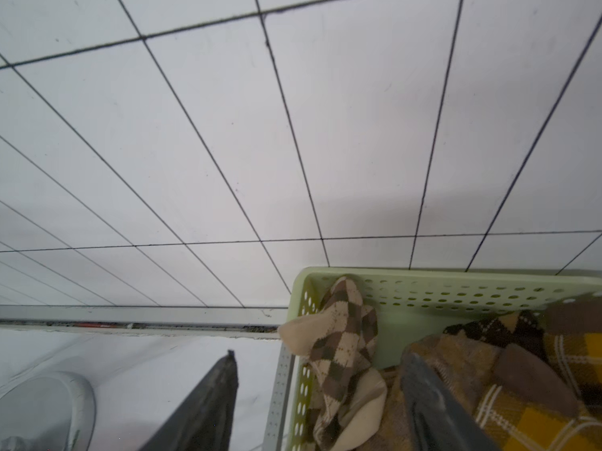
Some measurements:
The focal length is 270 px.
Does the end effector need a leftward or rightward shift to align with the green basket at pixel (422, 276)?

right

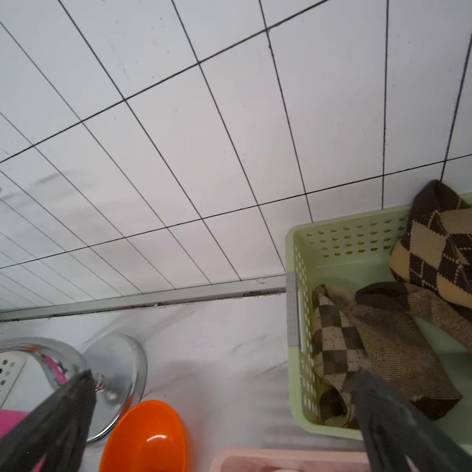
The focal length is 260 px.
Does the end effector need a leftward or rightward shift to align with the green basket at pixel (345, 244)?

right

